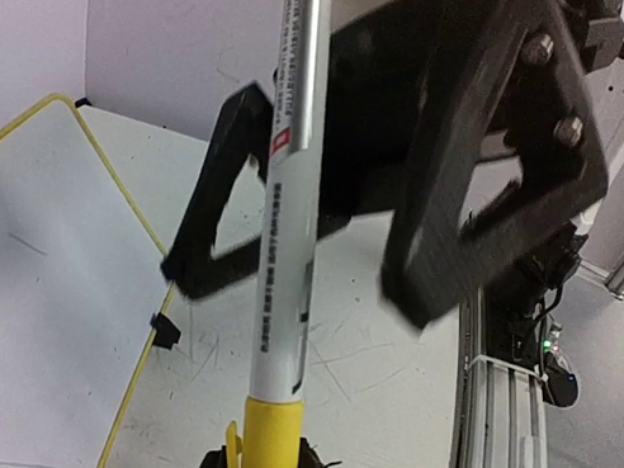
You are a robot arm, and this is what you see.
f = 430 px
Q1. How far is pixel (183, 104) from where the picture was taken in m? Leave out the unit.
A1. 0.712

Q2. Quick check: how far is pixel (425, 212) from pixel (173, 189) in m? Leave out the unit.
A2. 0.546

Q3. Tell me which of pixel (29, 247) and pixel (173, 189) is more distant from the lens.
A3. pixel (173, 189)

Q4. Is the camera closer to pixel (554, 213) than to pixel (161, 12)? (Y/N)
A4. Y

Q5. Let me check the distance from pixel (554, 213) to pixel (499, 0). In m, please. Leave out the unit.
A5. 0.048

